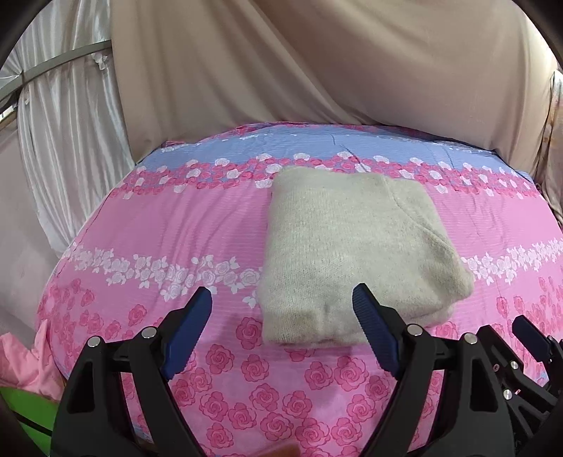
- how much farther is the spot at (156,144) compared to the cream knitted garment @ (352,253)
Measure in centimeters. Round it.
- 41 cm
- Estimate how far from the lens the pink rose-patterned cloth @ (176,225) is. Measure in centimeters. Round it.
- 36 cm
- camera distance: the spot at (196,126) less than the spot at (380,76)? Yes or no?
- no
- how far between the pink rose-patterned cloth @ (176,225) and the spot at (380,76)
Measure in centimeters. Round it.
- 60 cm
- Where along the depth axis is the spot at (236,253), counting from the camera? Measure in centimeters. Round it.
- 31 cm
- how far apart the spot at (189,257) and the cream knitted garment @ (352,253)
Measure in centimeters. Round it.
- 24 cm
